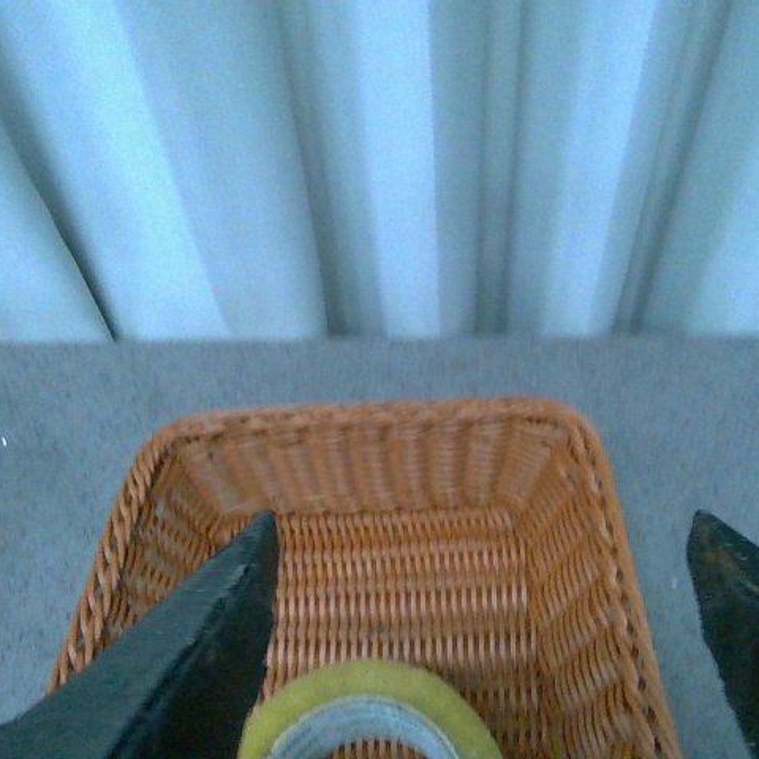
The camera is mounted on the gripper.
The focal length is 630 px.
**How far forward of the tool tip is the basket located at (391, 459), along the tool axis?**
20.6 cm.

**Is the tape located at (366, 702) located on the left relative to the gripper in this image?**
Yes.

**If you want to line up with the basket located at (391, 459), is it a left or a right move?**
Left.

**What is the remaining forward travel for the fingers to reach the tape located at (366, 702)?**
7.5 cm.

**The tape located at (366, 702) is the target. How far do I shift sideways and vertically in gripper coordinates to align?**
Left by 3.0 cm / down by 16.1 cm.

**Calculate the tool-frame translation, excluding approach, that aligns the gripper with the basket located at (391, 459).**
Left by 2.5 cm / down by 13.9 cm.

